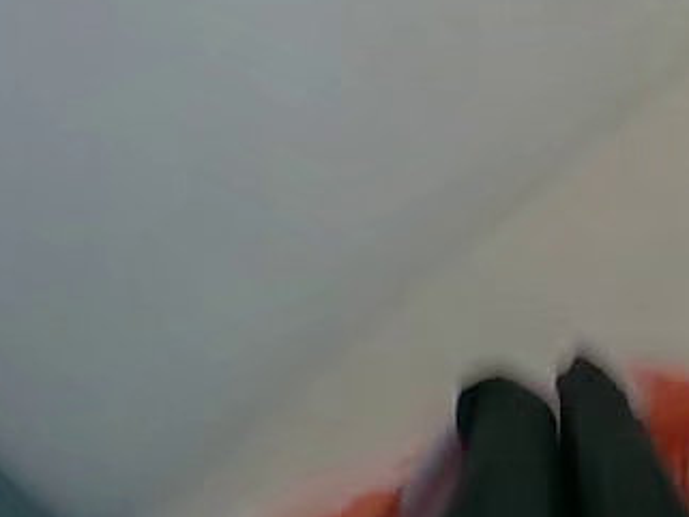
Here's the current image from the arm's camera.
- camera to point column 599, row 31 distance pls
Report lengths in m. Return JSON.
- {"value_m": 0.921}
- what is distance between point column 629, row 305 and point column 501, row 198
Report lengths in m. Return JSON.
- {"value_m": 0.289}
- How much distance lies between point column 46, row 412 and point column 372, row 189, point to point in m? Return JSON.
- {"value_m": 0.362}
